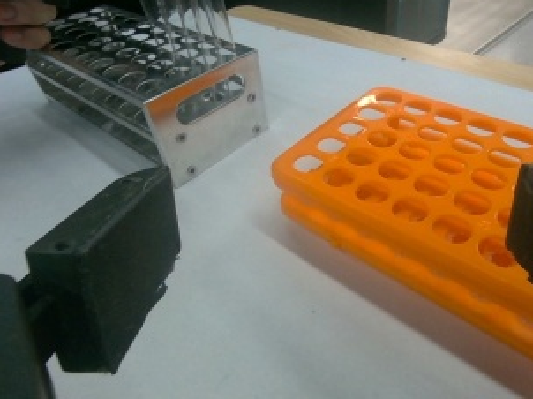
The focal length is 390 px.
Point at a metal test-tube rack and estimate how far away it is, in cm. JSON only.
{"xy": [161, 83], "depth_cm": 26.1}
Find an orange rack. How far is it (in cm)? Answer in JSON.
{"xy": [394, 180], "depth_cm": 20.8}
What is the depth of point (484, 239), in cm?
17.5
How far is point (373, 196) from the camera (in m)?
0.21
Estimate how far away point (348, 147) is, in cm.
23.4
